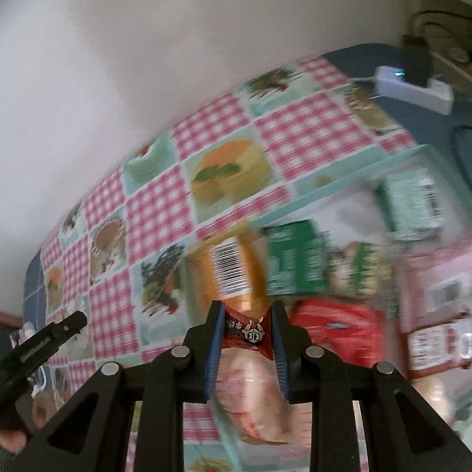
| object length the barcode near 230,273 | 4.7 centimeters |
| the barcode near 230,273 camera depth | 19.3 centimeters |
| the barcode near 230,273 width across | 2.4 centimeters |
| the small red candy wrapper near 245,332 depth estimate | 10.7 centimeters |
| the white power strip near 391,78 observed depth | 21.2 centimeters |
